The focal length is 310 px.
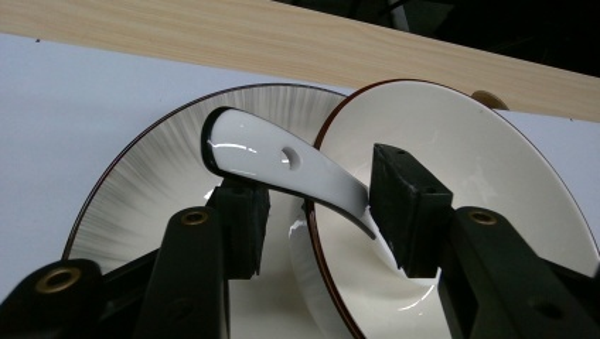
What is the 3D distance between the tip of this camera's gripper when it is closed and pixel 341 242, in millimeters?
59

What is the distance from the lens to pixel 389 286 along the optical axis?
0.511ft

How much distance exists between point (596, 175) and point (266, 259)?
0.972ft

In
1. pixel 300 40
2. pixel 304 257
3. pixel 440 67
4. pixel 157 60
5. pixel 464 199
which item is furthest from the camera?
pixel 440 67

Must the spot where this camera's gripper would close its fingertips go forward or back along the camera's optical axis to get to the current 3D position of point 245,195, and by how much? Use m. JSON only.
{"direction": "back", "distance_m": 0.035}

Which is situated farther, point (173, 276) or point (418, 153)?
point (418, 153)

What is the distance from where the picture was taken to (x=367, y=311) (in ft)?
0.476

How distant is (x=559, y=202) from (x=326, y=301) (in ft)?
0.360

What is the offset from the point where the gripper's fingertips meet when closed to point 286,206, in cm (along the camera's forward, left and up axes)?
(4.3, 1.7, -1.7)

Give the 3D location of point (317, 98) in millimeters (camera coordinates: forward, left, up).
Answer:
(163, -9, 38)

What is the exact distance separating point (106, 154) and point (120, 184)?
4.0cm

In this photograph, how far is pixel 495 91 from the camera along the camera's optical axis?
12.26 inches

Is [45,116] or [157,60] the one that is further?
[157,60]

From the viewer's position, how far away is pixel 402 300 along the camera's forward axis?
0.506ft

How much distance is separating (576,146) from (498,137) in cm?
21.0

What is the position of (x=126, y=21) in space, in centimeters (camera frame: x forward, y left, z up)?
(20.8, 11.8, 10.1)

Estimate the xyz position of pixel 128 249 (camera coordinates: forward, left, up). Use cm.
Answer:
(11.7, 6.6, -3.1)

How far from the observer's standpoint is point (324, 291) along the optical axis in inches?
3.08

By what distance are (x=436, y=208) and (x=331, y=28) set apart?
0.787 feet

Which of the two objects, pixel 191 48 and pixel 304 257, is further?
pixel 191 48

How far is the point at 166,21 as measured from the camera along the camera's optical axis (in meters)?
0.218

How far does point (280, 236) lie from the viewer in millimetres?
147

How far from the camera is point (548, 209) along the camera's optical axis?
0.125m

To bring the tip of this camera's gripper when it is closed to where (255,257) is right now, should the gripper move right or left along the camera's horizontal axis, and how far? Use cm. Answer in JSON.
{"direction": "left", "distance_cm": 2.1}

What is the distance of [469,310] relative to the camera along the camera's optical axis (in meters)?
0.063

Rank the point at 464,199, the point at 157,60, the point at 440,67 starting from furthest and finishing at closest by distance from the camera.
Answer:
the point at 440,67, the point at 157,60, the point at 464,199

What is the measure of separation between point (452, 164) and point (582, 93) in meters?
0.358
